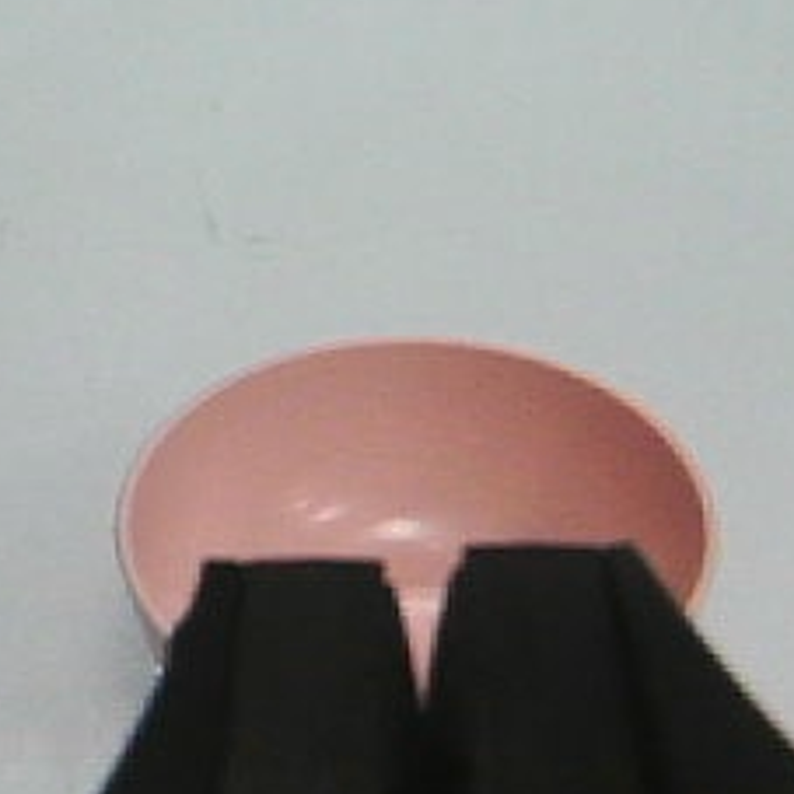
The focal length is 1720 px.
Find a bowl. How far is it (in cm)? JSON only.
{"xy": [403, 452], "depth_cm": 44.1}
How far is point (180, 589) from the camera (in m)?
0.384
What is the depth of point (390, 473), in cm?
44.0
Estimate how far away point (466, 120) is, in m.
0.685
